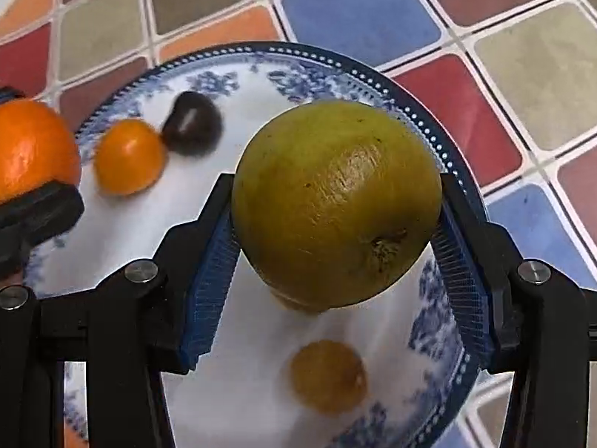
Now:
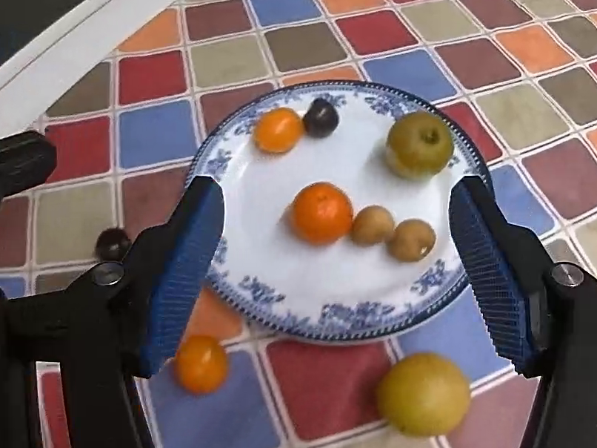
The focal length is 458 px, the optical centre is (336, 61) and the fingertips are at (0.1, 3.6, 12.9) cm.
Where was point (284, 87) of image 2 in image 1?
[159, 64]
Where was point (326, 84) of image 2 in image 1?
[214, 53]
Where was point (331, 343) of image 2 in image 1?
out of view
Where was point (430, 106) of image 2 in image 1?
[381, 79]
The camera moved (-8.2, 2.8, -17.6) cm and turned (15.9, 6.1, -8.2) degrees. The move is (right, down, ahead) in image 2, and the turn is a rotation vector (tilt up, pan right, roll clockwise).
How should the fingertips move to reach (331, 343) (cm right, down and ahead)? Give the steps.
Match in image 1: out of view, so can't triangulate
Estimated depth: about 22.3 cm
Right of the camera: about -0.3 cm
Down from the camera: about 15.9 cm
Offset = (right, down, depth) - fingertips = (-0.3, 15.9, 22.3) - (0.1, 3.6, 12.9) = (-0.4, 12.3, 9.4) cm
Is that point where the fingertips would close? no
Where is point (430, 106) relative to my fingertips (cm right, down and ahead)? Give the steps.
Match in image 1: (381, 79)
Lens distortion: small
Corrected for the turn = (381, 79) rotated by (-15.9, -6.1, 8.2) degrees = (320, 214)
Parallax in x = 320 - 430 = -110 px
Pixels from centre = 320 - 336 = -16 px
Depth = (focal length * move right - pixels from centre * move ahead) / parallax = (458 * (-8.2) - (-16) * (-17.6)) / (-110) = (-3755.6 - 281.6) / (-110) = -4037.2 / (-110) = 36.7 cm
Right of the camera: about 7.7 cm
Down from the camera: about 3.6 cm
Offset = (right, down, depth) - fingertips = (7.7, 3.6, 36.7) - (0.1, 3.6, 12.9) = (7.6, 0.0, 23.8) cm
Is that point where the fingertips would close? no
